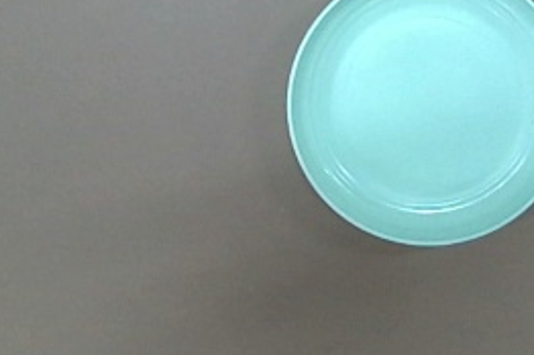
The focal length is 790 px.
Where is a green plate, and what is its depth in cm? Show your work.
Pixel: (433, 82)
Edges: (329, 205), (532, 2)
Size in pixels = sqrt((532 - 329)^2 + (205 - 2)^2) = 287 px
True size: about 19.8 cm
Depth = focal length * true size / size in pixels = 790 * 19.8 / 287 = 54.5 cm
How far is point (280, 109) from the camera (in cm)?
56.9
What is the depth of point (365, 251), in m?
0.58
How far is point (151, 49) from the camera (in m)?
0.56
